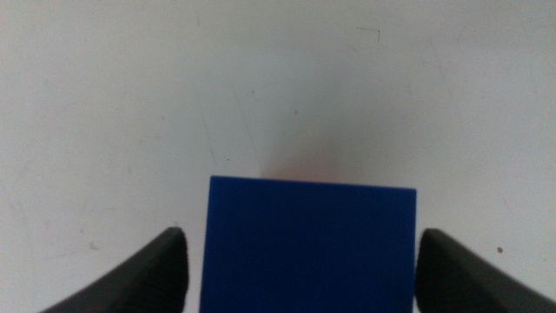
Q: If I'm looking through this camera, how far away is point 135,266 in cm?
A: 9.3
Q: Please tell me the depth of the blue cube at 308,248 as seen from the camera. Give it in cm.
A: 11.0
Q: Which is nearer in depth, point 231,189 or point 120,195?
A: point 231,189
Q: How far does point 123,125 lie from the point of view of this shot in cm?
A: 23.8
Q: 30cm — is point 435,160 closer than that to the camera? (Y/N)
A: Y
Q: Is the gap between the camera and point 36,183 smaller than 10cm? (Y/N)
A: N
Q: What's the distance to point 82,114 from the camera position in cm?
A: 23.8
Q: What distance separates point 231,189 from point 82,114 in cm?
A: 16.7
